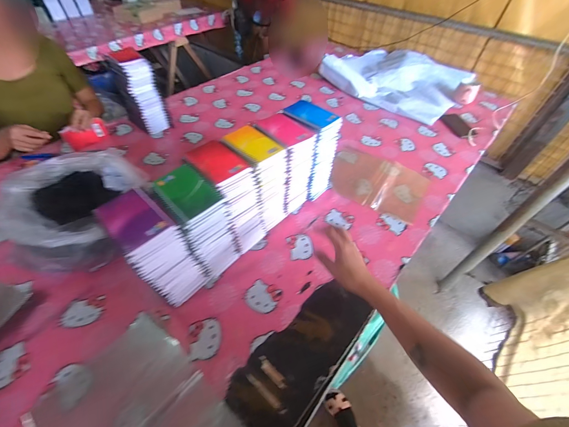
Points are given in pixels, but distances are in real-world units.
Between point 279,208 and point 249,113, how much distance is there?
0.629 m

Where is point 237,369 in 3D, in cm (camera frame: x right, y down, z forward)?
(-9.5, 31.5, 53.1)

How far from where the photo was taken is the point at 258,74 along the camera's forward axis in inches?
57.75

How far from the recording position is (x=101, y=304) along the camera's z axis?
62.3cm

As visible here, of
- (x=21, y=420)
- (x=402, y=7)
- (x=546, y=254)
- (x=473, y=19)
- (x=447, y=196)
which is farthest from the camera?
(x=546, y=254)

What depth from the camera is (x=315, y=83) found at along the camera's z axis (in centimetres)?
137.9

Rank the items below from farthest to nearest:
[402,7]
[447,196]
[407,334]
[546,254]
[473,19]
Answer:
[546,254] > [402,7] > [473,19] > [447,196] > [407,334]

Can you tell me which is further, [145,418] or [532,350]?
[532,350]

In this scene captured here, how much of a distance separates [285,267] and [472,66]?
5.042 feet

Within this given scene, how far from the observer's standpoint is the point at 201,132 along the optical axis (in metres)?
1.081

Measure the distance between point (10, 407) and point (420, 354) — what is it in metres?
0.728

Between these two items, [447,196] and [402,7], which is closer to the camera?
[447,196]

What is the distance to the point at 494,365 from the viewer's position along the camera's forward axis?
1.270m

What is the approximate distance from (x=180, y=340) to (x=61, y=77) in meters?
1.142

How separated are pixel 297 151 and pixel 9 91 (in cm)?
106.5

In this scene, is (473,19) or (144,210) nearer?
(144,210)

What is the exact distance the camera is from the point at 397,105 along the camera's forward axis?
118.8cm

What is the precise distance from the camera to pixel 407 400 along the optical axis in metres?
1.282

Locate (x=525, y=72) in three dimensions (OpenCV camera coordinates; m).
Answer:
(1.135, -0.663, 1.240)

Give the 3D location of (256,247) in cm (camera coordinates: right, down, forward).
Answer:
(-7.5, 9.2, 71.2)

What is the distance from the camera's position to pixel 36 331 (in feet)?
1.865

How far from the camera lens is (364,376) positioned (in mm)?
1342

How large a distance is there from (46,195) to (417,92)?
1473 millimetres
